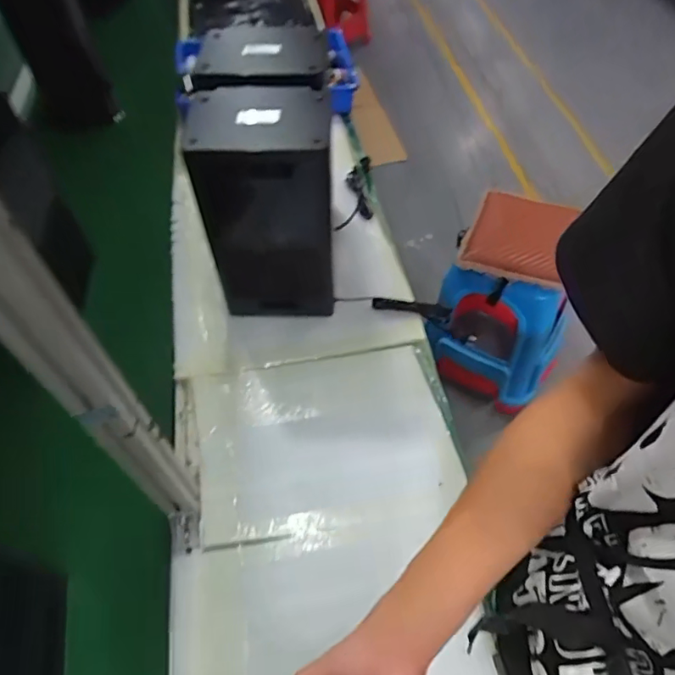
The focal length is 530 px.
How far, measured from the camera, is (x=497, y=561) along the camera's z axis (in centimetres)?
40.7

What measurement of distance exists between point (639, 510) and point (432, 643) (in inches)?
7.84

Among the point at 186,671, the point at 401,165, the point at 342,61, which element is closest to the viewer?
the point at 186,671

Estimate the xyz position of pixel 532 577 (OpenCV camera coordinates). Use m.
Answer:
(0.155, 0.191, 0.417)

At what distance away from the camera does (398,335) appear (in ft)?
3.050

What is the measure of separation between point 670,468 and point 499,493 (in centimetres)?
16.4

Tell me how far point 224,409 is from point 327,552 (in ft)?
0.943

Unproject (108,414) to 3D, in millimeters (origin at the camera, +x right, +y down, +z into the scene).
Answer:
(-217, 73, 498)

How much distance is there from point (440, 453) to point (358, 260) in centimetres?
50.2

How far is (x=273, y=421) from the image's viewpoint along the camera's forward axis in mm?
840

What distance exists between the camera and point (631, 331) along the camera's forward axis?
0.327 metres

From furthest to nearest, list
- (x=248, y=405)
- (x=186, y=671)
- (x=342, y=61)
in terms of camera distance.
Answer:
(x=342, y=61), (x=248, y=405), (x=186, y=671)

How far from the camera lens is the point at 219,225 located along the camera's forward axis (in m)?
0.763

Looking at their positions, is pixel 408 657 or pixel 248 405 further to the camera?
pixel 248 405

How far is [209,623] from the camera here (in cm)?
67.9

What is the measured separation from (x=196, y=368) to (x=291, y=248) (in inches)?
10.36

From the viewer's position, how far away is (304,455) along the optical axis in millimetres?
803

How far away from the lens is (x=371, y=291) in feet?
3.928

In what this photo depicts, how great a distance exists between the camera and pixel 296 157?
67.7 cm

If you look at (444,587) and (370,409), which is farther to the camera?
(370,409)

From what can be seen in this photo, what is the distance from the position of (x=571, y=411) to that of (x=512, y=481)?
7.1 centimetres

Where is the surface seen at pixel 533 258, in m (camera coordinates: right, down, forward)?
(0.473, -0.191, 1.267)

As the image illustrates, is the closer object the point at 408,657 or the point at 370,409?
the point at 408,657
